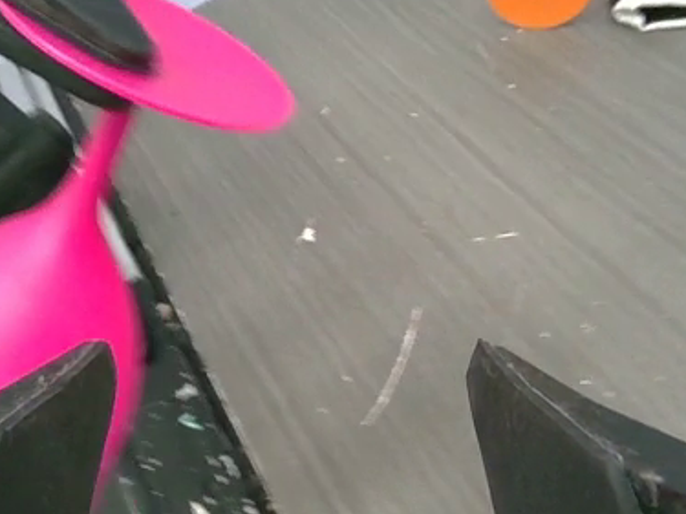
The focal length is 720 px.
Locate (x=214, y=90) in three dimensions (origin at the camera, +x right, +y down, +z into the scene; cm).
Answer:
(-2.9, -3.7, 16.1)

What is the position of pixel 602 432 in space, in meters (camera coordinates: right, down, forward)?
(0.034, 0.023, 0.096)

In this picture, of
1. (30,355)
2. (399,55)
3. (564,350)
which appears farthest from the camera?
(399,55)

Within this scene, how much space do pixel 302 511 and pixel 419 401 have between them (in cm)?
8.6

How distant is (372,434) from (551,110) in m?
0.265

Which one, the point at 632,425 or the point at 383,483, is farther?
the point at 383,483

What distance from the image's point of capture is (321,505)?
368mm

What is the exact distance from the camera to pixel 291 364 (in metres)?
0.423

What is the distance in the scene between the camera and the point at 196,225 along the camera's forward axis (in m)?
0.507

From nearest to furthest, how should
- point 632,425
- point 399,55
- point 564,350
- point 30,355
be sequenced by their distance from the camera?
1. point 632,425
2. point 30,355
3. point 564,350
4. point 399,55

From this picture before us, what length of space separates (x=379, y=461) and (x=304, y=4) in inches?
17.05

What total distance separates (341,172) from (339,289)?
100mm

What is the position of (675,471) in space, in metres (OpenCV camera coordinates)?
(0.037, 0.024, 0.082)

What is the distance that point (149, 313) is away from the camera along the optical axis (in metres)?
0.468

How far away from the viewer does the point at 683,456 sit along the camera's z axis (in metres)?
0.089

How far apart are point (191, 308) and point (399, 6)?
0.325 meters

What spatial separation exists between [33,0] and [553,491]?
13.0cm

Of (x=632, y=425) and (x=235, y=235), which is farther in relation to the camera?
(x=235, y=235)

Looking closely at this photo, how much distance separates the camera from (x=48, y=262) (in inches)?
7.27

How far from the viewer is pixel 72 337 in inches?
7.43

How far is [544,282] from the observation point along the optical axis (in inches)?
16.75

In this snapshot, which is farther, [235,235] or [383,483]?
[235,235]

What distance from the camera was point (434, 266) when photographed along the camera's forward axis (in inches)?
17.62
